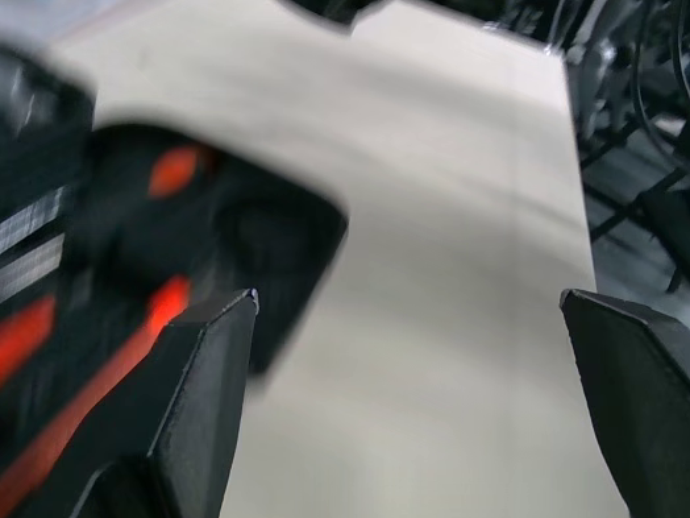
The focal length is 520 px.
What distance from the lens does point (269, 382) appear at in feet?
0.647

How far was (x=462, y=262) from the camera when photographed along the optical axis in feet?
0.918

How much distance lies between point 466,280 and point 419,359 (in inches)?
2.54

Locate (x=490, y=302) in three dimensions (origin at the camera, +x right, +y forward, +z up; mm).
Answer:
(74, 260, -22)

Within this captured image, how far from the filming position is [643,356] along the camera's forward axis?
0.242 ft

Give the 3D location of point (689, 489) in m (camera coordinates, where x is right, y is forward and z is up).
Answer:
(0.044, 0.062, -0.030)

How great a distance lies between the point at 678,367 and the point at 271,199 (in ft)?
0.674

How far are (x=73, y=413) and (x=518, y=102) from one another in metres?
0.436

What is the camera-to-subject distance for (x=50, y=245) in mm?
198

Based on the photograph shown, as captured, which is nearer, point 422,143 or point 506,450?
point 506,450

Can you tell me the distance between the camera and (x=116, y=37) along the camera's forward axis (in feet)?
1.217

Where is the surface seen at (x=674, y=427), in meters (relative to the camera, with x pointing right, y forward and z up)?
(0.044, 0.066, -0.022)

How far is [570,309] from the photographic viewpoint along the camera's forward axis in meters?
0.104

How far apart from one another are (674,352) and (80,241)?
20.0cm

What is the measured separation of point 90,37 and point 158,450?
37.7 cm

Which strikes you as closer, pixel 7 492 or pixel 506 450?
pixel 7 492

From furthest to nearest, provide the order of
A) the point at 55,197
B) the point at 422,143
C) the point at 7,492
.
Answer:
the point at 422,143
the point at 55,197
the point at 7,492

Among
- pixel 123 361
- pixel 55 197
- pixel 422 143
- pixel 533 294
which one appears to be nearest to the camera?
pixel 123 361

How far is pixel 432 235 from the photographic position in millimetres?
292

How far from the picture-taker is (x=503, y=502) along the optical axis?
18.1 centimetres

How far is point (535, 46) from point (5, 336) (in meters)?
0.613

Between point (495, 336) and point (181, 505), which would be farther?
point (495, 336)

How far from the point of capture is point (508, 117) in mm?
437
